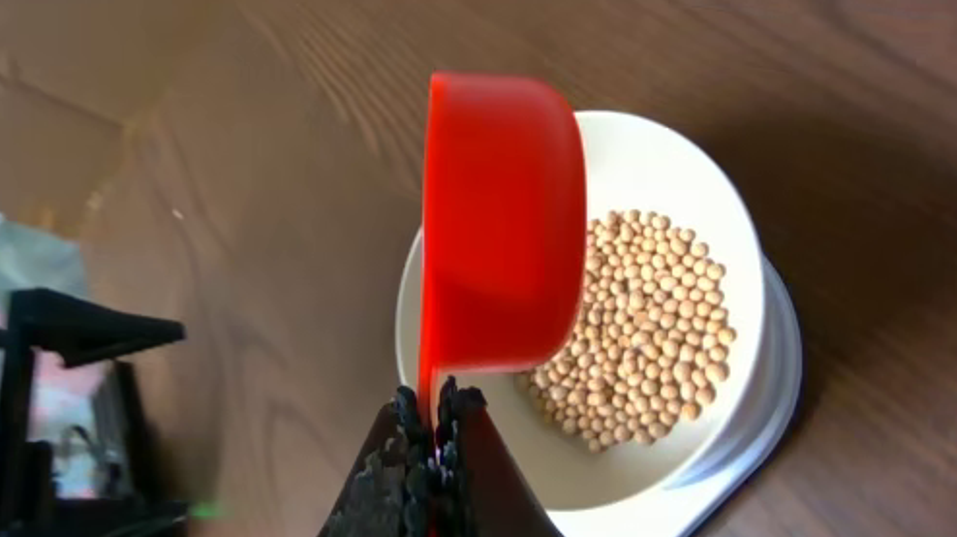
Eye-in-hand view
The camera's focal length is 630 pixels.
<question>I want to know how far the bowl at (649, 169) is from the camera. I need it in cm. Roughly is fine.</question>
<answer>The camera is 28 centimetres from the bowl at (649, 169).</answer>
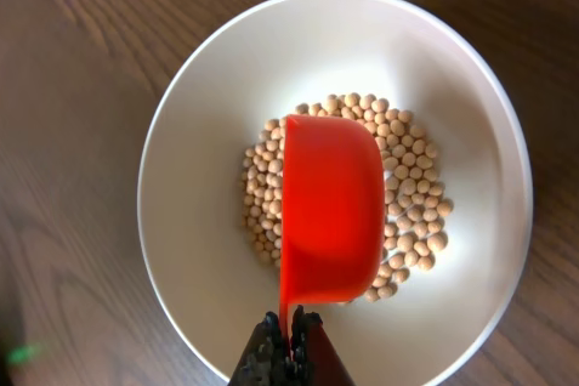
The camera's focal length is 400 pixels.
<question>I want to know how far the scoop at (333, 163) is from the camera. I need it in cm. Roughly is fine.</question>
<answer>The camera is 10 centimetres from the scoop at (333, 163).</answer>
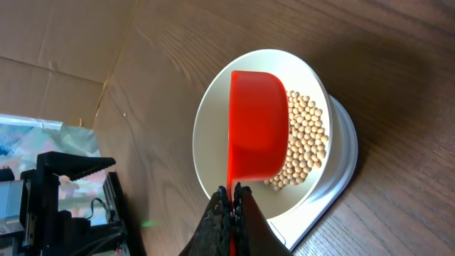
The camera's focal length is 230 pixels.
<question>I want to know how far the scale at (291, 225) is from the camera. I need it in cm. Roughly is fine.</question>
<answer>The camera is 26 centimetres from the scale at (291, 225).</answer>
